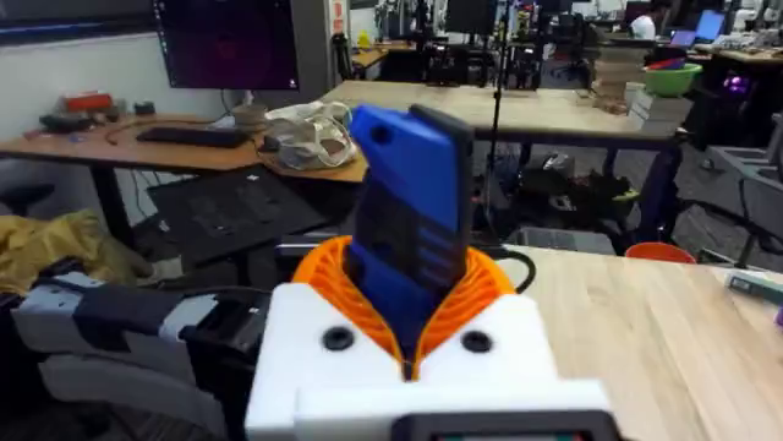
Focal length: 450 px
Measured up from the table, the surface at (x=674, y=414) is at 0.0 centimetres.
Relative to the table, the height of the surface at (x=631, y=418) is 0.0 centimetres.
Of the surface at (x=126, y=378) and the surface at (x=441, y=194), the surface at (x=126, y=378) is lower.
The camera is 45.2 centimetres above the table.
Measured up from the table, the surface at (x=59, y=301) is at 21.6 centimetres.
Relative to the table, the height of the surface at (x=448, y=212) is 39.7 centimetres.
